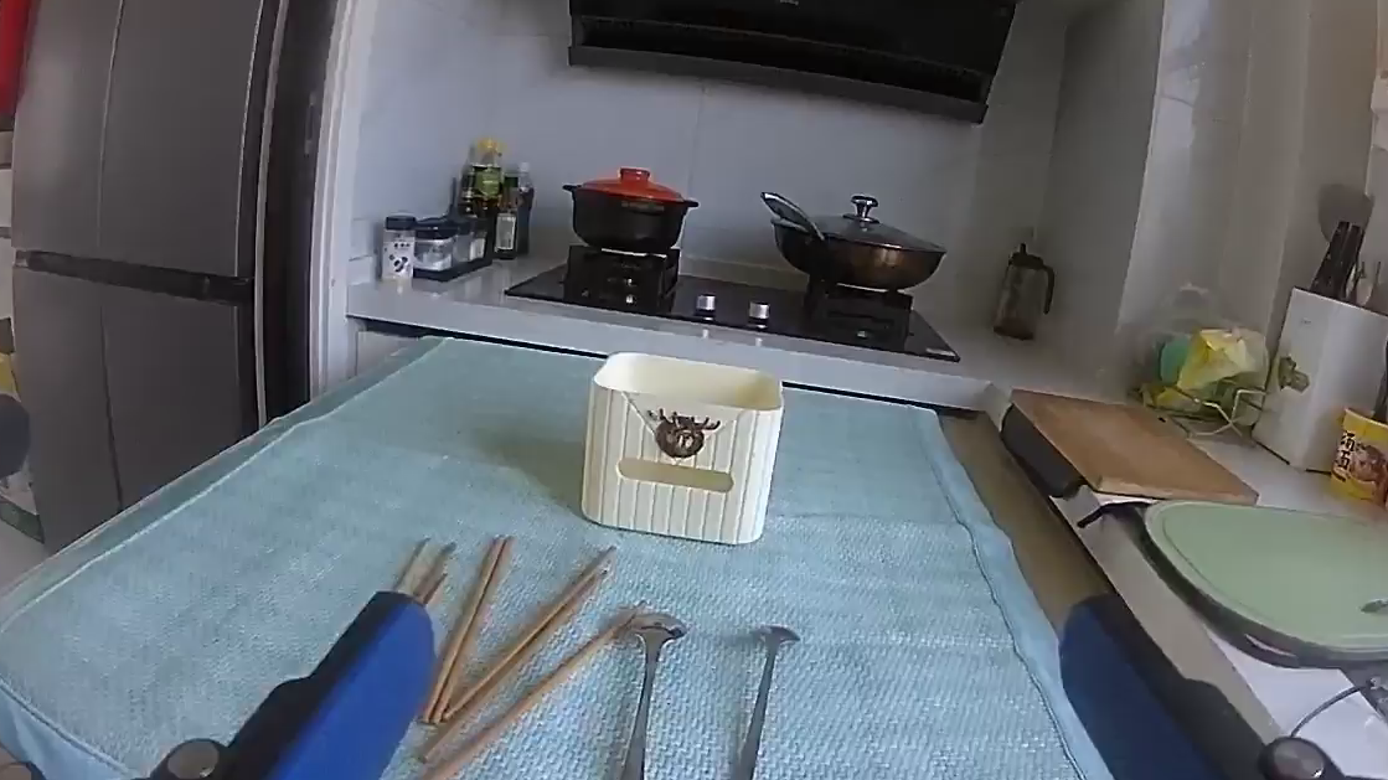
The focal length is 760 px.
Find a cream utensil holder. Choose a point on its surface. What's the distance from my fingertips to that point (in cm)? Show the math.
Where the fingertips would meet: at (750, 581), depth ~ 12.9 cm
Cream utensil holder: at (682, 439), depth ~ 62.6 cm
Ahead = object depth - fingertip depth = 62.6 - 12.9 = 49.7 cm
Right of the fingertips ~ -5.1 cm
Down from the fingertips ~ 2.0 cm
Total distance = sqrt(ahead**2 + right**2 + down**2) = sqrt(49.7**2 + (-5.1)**2 + 2.0**2) = 50.0 cm
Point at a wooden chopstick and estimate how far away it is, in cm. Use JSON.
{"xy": [593, 573], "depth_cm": 56.1}
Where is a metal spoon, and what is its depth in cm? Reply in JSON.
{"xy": [772, 635], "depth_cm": 51.4}
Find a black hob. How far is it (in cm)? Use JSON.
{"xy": [620, 282], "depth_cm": 135.5}
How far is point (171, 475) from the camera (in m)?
1.18
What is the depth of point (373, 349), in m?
1.16
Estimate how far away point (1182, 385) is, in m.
1.00
